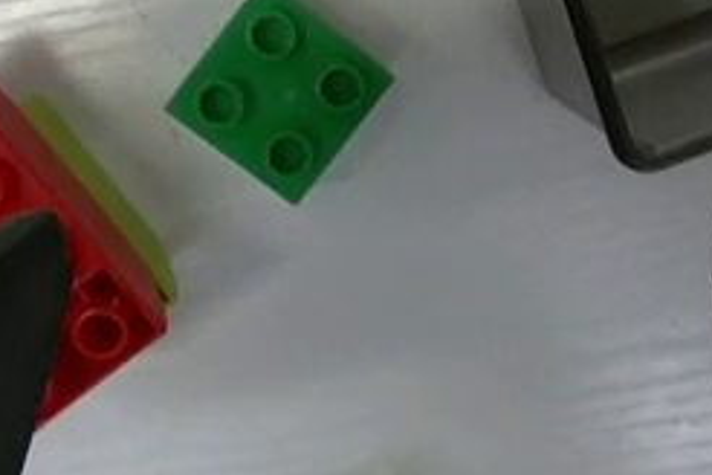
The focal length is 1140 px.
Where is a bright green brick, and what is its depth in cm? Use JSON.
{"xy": [94, 178], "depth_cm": 22.0}
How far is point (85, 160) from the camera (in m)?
0.23
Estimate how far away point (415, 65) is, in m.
0.23
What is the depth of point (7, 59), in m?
0.23
